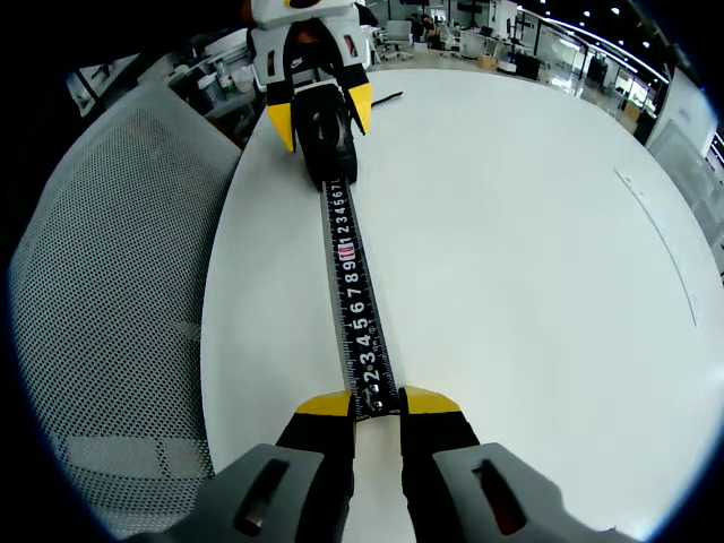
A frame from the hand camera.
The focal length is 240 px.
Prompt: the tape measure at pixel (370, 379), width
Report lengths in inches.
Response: About 1.0 in

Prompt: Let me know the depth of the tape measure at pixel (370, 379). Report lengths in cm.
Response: About 11.7 cm

